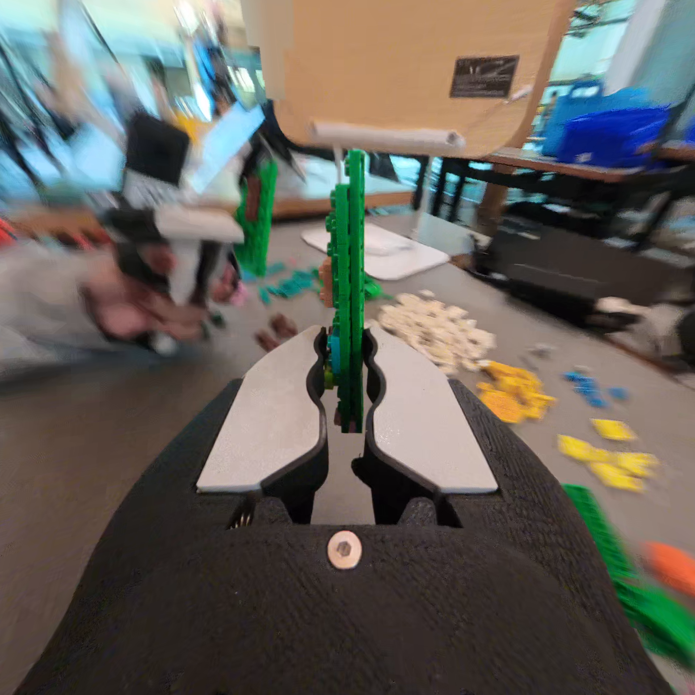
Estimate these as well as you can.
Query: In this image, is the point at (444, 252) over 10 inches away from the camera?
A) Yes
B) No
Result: A)
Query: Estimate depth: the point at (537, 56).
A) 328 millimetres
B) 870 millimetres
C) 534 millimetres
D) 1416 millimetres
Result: A)
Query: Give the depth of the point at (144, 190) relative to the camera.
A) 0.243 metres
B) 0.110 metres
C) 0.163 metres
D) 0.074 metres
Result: A)
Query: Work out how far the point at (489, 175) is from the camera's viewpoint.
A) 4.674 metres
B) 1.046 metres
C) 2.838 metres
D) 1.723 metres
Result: D)
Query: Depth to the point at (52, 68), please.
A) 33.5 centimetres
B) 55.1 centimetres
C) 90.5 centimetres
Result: A)
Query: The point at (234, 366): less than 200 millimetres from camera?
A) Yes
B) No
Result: B)
